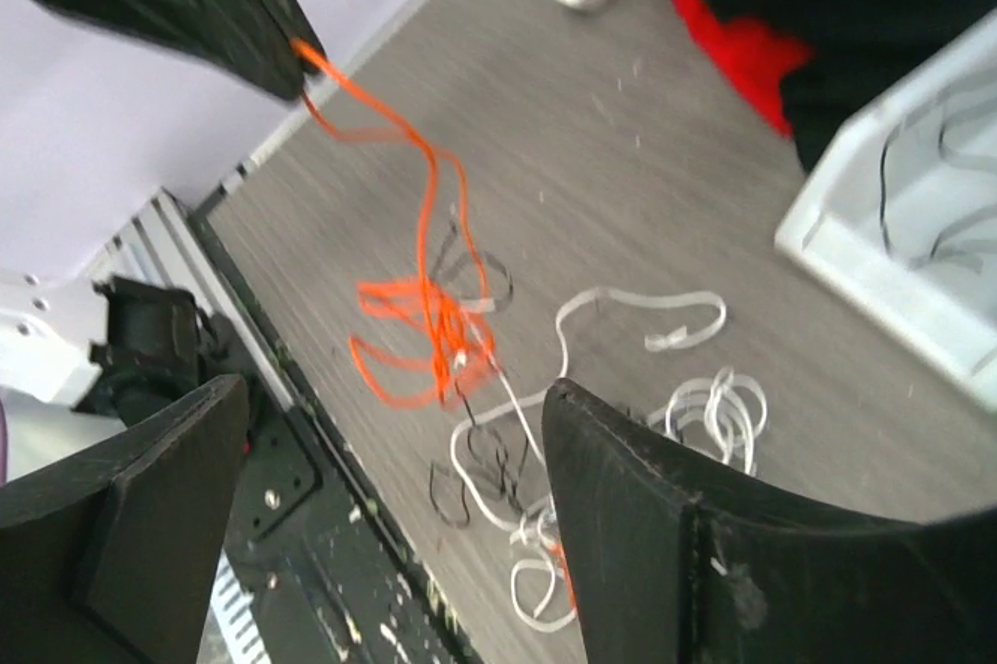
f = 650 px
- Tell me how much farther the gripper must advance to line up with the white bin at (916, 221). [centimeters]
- 16.6 cm
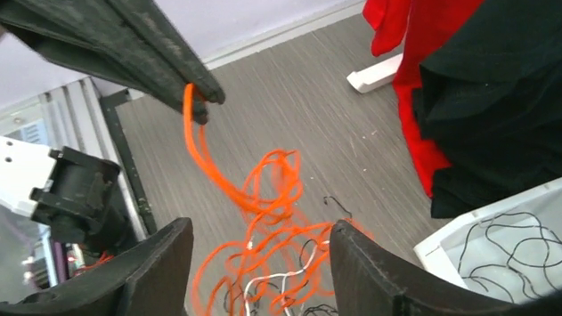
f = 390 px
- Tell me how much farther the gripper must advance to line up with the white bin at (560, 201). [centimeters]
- 16.6 cm
